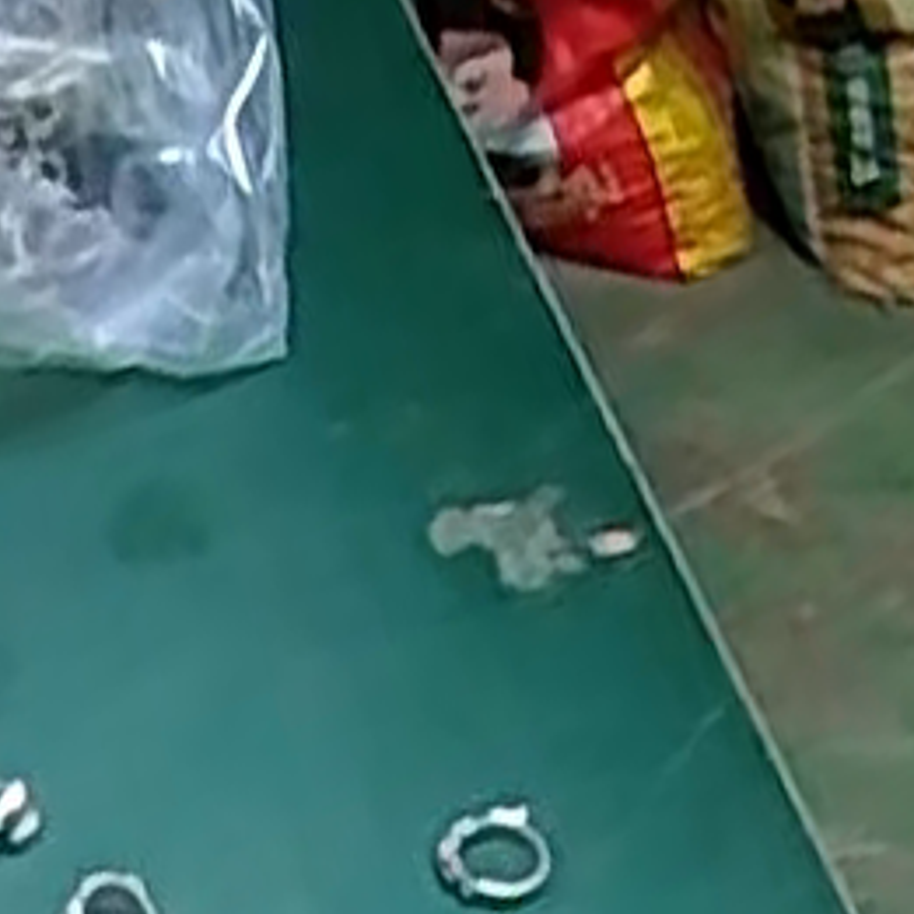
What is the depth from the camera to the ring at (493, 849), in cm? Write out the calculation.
Edges: (432, 857), (553, 857)
True size across the view ≈ 2.3 cm
Size in the image = 553 - 432 = 121 px
Focal length ≈ 2430 px
Distance = focal length * true size / size in the image = 2430 * 2.3 / 121 = 46.2 cm
